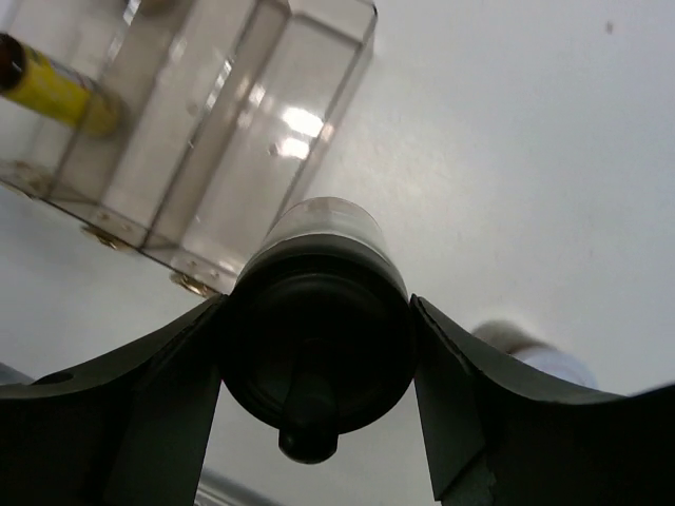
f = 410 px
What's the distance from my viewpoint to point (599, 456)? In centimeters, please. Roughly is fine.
5 centimeters
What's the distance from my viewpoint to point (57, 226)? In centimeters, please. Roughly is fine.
36 centimeters
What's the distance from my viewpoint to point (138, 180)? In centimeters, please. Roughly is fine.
35 centimeters
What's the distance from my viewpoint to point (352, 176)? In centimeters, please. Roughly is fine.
34 centimeters
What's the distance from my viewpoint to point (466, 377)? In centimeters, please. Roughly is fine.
8 centimeters
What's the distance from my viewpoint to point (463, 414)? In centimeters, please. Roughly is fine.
8 centimeters
